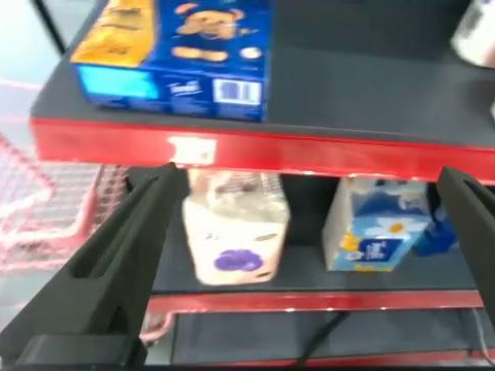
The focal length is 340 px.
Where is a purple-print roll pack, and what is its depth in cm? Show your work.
Pixel: (234, 232)
Endpoints: (185, 227), (287, 227)
Apparent size = 287 - 185 = 102 px
Physical size ≈ 16.2 cm
Distance = focal length × physical size / apparent size = 340 × 16.2 / 102 = 54.0 cm
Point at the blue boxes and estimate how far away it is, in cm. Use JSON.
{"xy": [178, 46], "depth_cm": 28.9}
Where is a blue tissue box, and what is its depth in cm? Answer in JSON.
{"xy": [378, 227], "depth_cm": 55.8}
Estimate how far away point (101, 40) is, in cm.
28.8
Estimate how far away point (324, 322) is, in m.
1.012
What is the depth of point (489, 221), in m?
0.096
